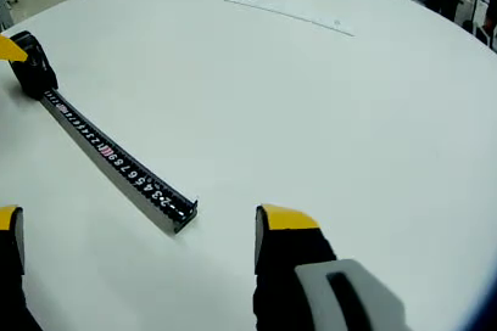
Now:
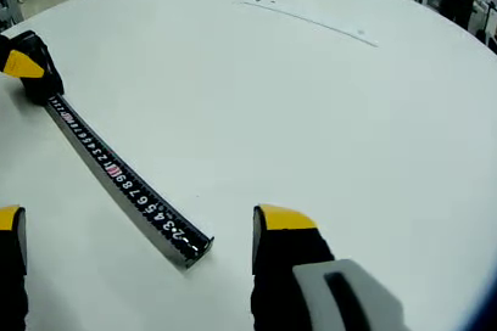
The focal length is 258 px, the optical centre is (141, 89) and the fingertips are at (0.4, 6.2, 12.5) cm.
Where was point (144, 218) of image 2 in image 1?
[142, 197]
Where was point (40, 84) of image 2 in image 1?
[36, 79]
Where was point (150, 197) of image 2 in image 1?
[147, 178]
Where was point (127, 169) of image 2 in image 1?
[118, 149]
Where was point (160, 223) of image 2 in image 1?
[157, 200]
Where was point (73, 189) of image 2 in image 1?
[72, 182]
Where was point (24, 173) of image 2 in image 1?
[24, 160]
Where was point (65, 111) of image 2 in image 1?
[59, 103]
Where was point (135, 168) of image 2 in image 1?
[128, 151]
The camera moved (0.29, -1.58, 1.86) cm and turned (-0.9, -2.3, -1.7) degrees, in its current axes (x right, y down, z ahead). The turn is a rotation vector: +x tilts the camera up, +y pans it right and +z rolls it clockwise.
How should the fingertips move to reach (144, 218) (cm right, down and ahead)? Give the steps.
Match in image 1: (142, 197)
Lens distortion: too large to triangulate
Estimated depth ≈ 17.6 cm
Right of the camera ≈ 0.2 cm
Down from the camera ≈ 9.7 cm
From the fingertips = (right, down, depth) - fingertips = (0.2, 9.7, 17.6) - (0.4, 6.2, 12.5) = (-0.2, 3.5, 5.1) cm
Between the fingers? no
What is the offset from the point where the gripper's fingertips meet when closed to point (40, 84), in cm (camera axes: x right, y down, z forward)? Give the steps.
Match in image 1: (36, 79)
Lens distortion: small
Corrected for the turn = (36, 79) rotated by (0.9, 2.3, 1.7) degrees = (48, 72)
Disparity in y = 72 - 84 = -12 px
Pixels from centre = 72 - 89 = -17 px
Depth = (focal length × move down - pixels from centre × move ahead) / disparity = (258 × (-1.58) - (-17) × 1.86) / (-12) = (-407.64 - (-31.62)) / (-12) = -376.02 / (-12) = 31.3 cm
Right of the camera ≈ -12.8 cm
Down from the camera ≈ -0.6 cm
From the fingertips = (right, down, depth) - fingertips = (-12.8, -0.6, 31.3) - (0.4, 6.2, 12.5) = (-13.2, -6.8, 18.8) cm
Between the fingers? no
